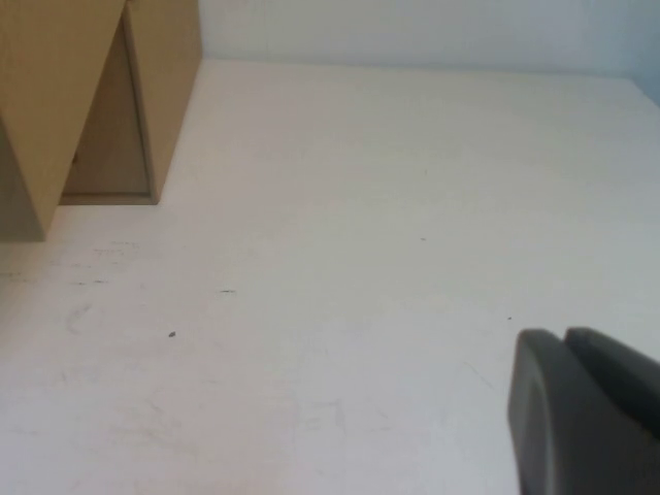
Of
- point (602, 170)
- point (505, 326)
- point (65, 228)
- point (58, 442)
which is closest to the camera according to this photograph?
point (58, 442)

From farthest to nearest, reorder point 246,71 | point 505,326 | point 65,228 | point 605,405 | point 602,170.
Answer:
point 246,71 > point 602,170 > point 65,228 > point 505,326 > point 605,405

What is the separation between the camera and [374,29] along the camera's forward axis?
2.376 feet

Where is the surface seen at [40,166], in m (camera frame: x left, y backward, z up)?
(0.119, -0.266, 0.037)

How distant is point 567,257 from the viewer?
42.7 centimetres

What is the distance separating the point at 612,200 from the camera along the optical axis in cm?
49.2

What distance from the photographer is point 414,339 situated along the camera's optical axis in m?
0.355

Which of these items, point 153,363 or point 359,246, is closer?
point 153,363

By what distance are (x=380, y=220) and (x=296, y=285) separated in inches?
3.89

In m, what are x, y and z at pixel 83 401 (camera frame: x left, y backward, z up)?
(0.118, -0.310, -0.073)

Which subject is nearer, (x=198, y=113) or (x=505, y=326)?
(x=505, y=326)

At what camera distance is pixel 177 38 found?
1.863ft

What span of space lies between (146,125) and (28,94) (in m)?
0.183

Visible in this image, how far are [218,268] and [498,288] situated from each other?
0.180 m

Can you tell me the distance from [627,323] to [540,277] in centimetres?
5.8

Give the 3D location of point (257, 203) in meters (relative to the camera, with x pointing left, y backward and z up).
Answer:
(0.049, -0.472, 0.039)

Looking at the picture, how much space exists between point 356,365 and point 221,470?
0.092 metres

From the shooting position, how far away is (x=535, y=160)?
0.546 meters

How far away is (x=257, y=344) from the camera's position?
0.347m

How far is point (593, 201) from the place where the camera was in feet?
1.605

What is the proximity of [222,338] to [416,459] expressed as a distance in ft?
0.412

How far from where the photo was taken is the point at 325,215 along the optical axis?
1.515 ft

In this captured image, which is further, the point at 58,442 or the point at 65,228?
the point at 65,228
